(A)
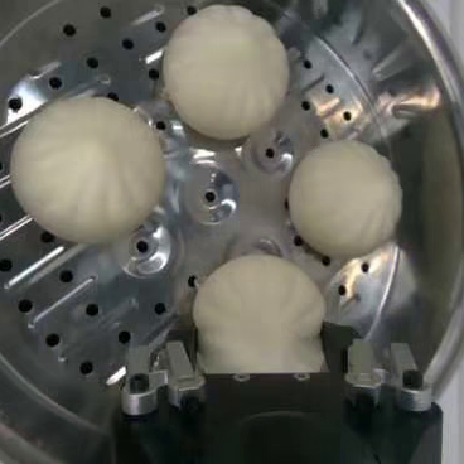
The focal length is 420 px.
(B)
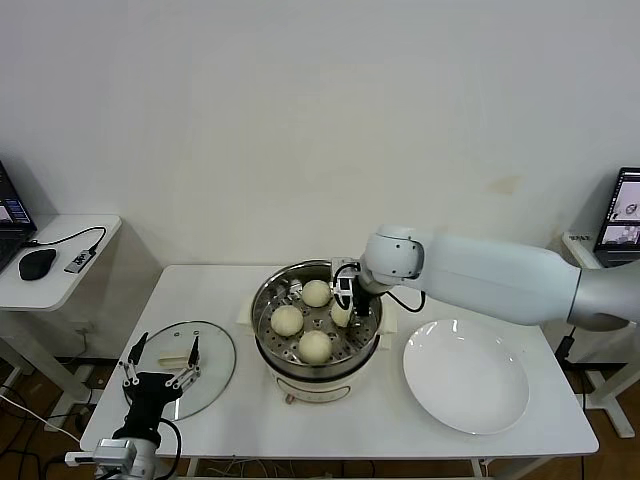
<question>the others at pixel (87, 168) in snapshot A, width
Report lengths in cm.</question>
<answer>6.8</answer>
